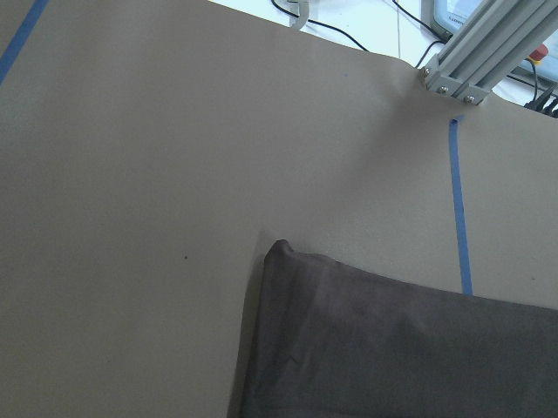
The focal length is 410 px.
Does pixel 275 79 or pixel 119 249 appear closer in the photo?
pixel 119 249

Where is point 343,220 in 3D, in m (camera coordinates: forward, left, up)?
(0.336, -0.053, -0.008)

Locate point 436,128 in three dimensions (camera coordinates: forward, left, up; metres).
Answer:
(0.413, -0.160, 0.085)

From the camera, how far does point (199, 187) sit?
31.1 centimetres

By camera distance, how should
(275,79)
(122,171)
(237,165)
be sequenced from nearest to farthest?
(122,171) < (237,165) < (275,79)

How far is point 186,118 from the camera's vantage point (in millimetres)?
333

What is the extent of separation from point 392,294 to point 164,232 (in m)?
0.181

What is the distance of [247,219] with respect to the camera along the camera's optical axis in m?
0.312

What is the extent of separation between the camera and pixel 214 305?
0.910ft

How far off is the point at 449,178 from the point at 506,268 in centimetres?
9.6

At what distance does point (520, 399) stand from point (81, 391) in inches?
12.41

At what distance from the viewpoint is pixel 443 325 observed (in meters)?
0.321

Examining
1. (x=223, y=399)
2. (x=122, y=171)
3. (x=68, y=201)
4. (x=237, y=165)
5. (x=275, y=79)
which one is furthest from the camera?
(x=275, y=79)

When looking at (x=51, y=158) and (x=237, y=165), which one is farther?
(x=237, y=165)

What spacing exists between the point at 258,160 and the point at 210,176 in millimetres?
44

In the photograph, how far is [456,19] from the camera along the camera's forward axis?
0.644 metres

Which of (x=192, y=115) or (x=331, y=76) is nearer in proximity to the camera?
(x=192, y=115)

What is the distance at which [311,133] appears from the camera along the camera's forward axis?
36.4 centimetres

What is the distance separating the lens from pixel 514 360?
32.6 centimetres

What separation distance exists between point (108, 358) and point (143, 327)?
0.085ft

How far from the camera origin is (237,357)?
0.878 ft

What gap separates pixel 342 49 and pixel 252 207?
0.709 feet

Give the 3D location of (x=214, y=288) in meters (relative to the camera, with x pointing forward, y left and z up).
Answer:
(0.282, 0.045, -0.054)
